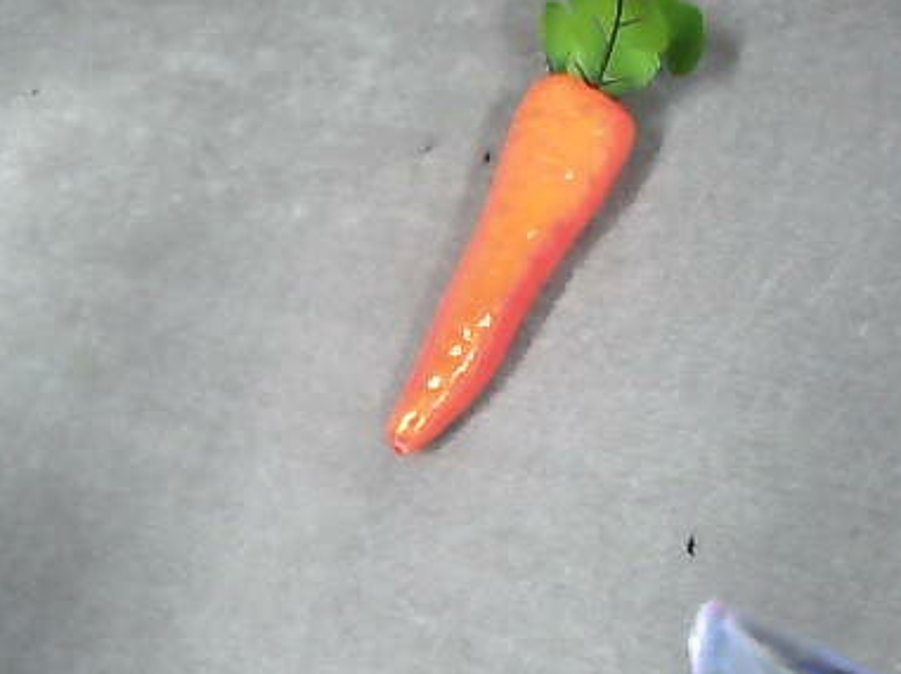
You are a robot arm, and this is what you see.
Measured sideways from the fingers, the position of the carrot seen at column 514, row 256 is 5.9cm right.
